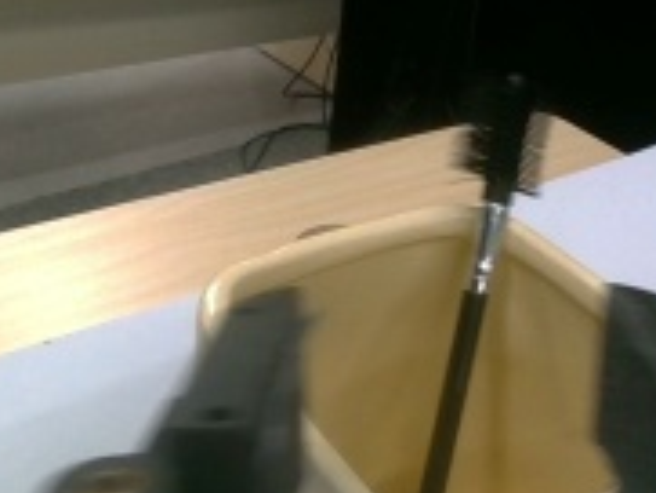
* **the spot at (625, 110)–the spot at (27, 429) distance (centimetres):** 95.7
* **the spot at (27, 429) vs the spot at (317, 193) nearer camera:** spot at (27, 429)
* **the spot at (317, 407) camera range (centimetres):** 18.4
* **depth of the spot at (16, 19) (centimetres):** 135.5
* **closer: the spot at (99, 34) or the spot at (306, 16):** spot at (99, 34)
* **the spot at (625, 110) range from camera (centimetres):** 103.5
